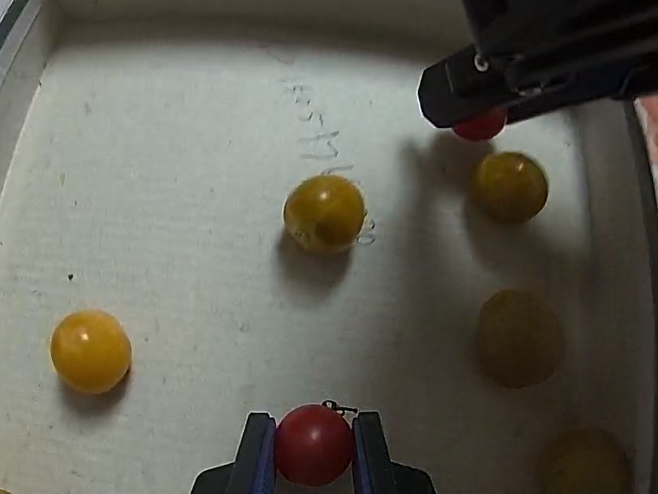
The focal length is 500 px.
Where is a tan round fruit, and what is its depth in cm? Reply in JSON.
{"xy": [520, 336], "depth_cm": 12.2}
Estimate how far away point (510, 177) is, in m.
0.135
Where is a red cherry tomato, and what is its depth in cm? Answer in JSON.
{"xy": [313, 439], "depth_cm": 11.1}
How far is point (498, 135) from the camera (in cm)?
15.9
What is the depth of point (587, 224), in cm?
15.6
